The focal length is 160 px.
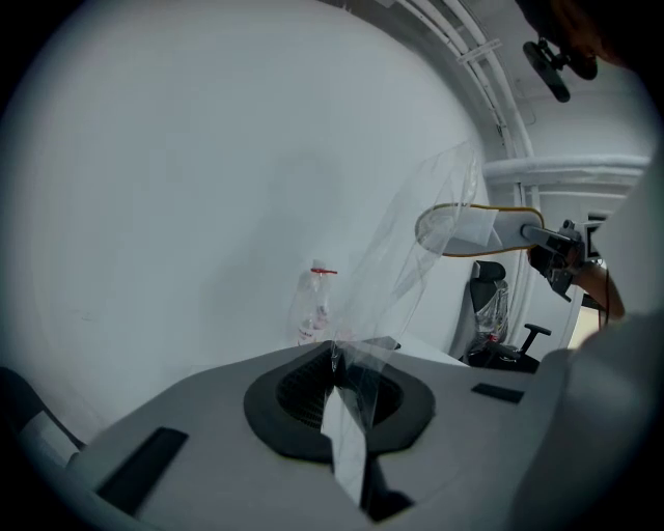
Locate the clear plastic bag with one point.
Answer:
(407, 264)

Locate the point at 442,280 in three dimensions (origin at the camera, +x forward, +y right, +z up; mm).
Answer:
(780, 619, -87)

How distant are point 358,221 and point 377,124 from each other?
388 mm

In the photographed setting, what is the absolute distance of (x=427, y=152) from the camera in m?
0.596

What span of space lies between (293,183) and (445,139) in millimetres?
1016

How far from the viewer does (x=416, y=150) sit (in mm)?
554

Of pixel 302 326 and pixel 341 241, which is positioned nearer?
pixel 302 326

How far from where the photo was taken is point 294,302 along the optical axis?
411 mm

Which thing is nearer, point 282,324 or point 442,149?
point 282,324

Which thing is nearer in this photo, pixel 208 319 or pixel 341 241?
pixel 208 319

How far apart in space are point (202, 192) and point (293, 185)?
0.700 feet

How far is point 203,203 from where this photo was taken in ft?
0.899

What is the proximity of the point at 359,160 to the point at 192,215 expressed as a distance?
0.481 m

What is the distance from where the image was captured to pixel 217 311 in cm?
32.0

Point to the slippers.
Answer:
(472, 229)

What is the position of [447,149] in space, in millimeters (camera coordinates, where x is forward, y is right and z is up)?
(689, 692, 700)

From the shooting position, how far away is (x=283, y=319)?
0.406 metres

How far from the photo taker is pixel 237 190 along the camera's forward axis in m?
0.303

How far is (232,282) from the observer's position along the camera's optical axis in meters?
0.331
